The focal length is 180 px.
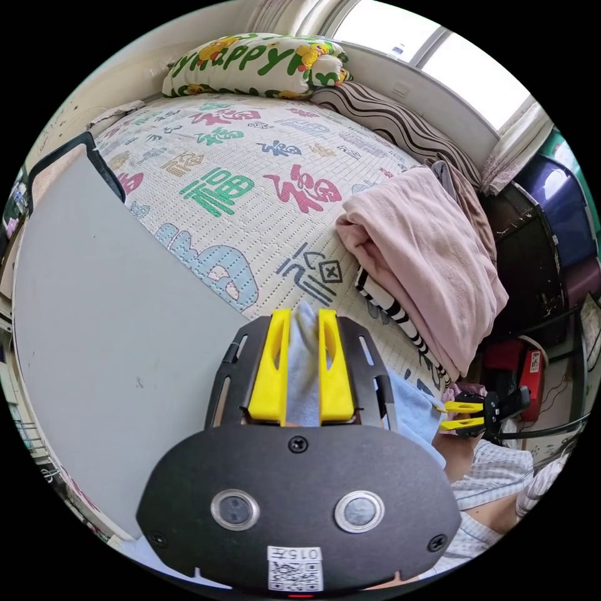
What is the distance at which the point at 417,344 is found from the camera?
0.725 feet

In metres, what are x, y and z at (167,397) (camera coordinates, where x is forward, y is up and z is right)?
(0.109, -0.076, -0.113)

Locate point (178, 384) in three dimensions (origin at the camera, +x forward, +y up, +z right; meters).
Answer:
(0.116, -0.065, -0.103)

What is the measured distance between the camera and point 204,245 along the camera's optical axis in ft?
0.61

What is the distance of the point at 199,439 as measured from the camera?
43 millimetres

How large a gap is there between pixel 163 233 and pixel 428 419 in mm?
444

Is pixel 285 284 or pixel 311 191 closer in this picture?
pixel 285 284

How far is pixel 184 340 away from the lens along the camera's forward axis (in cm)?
13.8

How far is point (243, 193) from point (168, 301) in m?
0.18

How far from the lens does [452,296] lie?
0.616 feet

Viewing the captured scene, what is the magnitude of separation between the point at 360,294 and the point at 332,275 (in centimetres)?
4.5

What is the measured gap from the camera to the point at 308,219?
235 mm

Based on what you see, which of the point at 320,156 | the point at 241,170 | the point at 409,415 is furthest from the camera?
the point at 320,156

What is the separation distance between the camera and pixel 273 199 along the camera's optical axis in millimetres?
229

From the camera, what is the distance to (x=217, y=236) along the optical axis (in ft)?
0.63

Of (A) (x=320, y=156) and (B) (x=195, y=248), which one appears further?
(A) (x=320, y=156)

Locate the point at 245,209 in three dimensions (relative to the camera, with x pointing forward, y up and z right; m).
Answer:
(0.213, 0.133, -0.077)

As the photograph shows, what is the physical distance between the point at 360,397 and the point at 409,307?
0.18 m

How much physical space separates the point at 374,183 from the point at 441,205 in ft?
0.53

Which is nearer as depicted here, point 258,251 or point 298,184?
point 258,251

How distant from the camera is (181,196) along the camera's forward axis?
7.60 inches

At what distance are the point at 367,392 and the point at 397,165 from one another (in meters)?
0.69

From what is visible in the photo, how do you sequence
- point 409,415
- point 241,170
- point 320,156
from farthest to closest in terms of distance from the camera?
point 320,156, point 241,170, point 409,415
